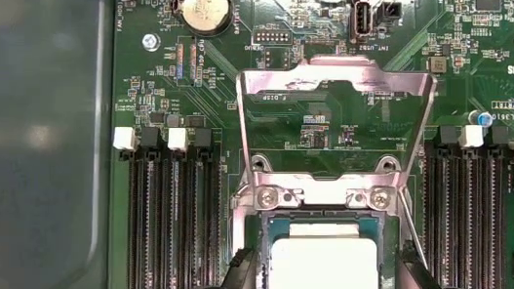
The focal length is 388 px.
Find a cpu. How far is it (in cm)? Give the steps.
Pixel: (324, 272)
Opposite edges: (267, 276), (379, 276)
Size in pixels = 379 - 267 = 112 px
Real size ≈ 4.6 cm
Depth = focal length × real size / size in pixels = 388 × 4.6 / 112 = 15.9 cm
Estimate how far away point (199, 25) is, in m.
0.16
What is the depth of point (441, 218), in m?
0.16
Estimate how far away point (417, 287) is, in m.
0.11
